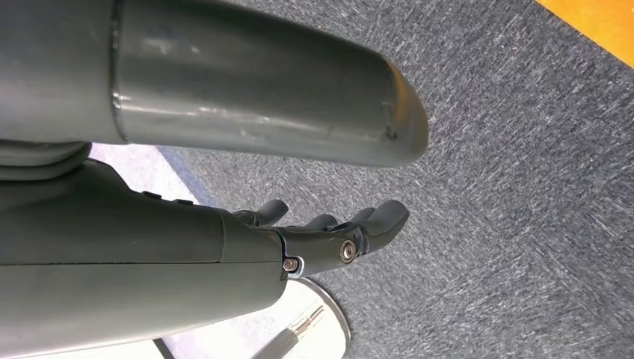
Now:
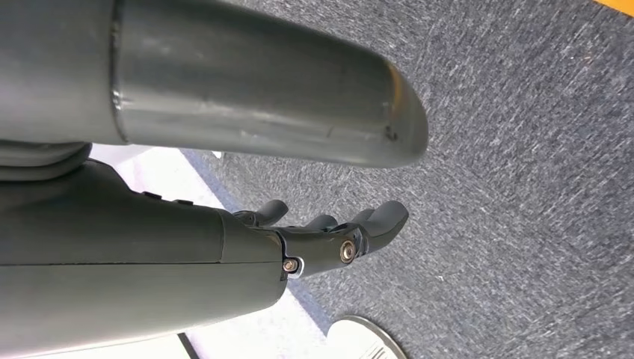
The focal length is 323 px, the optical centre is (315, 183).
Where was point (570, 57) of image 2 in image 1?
[501, 45]
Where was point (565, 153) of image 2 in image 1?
[489, 135]
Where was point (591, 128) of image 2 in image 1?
[512, 114]
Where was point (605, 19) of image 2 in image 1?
[532, 13]
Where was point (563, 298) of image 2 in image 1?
[475, 262]
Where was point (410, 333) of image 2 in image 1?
[347, 292]
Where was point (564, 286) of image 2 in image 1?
[477, 252]
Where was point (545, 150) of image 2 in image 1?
[473, 131]
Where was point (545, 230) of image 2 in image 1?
[466, 203]
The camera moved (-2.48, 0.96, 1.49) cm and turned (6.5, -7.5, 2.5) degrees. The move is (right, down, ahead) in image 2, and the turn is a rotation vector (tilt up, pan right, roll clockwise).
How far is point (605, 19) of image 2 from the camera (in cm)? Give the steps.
Same point in image 1: (532, 13)
Lens distortion: small
Without the rotation = (532, 13) rotated by (-6.5, 7.5, -2.5) degrees = (577, 33)
Shift in x = 577 - 605 = -28 px
Pixels from centre = 577 - 315 = 262 px
Depth = (focal length × move right - pixels from centre × move ahead) / shift = (323 × (-2.48) - 262 × 1.49) / (-28) = (-801.04 - 390.38) / (-28) = -1191.42 / (-28) = 42.6 cm
